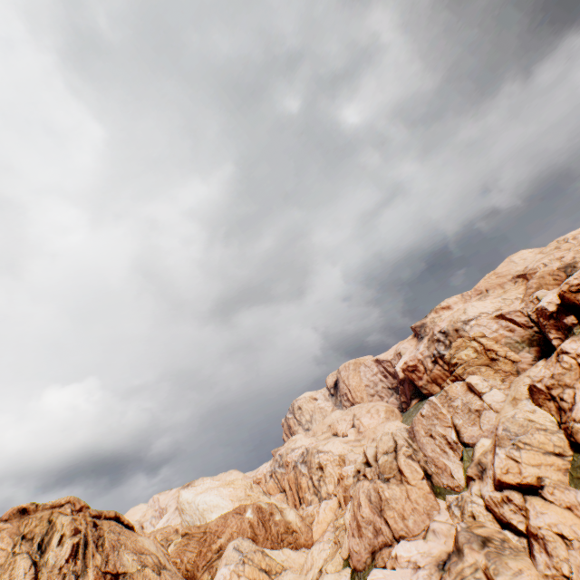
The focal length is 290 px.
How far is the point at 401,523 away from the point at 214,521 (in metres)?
36.3

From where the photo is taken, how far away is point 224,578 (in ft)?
125

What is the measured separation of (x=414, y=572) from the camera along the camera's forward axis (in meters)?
23.5

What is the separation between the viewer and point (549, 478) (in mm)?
21453

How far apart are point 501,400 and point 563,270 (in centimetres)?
1567

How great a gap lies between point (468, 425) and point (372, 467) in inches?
477

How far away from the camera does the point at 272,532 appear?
49094 millimetres

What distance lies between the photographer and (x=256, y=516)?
49.7m

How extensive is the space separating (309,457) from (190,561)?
130 feet

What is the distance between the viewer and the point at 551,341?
93.4 ft

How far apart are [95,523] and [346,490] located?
3648 centimetres

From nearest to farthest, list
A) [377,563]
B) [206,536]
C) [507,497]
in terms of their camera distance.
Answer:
[507,497], [377,563], [206,536]

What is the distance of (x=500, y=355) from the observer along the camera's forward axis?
34.2 metres

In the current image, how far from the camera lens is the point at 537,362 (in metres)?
30.5

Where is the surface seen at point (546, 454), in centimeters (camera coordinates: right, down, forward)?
(1984, 1274, 2247)

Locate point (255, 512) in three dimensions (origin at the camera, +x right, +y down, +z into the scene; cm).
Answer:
(-603, 3843, 5009)

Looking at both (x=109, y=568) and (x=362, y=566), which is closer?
(x=362, y=566)

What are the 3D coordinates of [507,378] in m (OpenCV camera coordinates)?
(24.75, 10.07, 33.06)

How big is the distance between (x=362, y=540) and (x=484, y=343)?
26.1 meters

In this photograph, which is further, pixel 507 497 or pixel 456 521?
pixel 456 521

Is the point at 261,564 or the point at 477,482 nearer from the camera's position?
the point at 477,482

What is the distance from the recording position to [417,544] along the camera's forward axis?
25594 millimetres

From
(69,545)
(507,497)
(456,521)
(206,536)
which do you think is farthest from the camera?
(206,536)
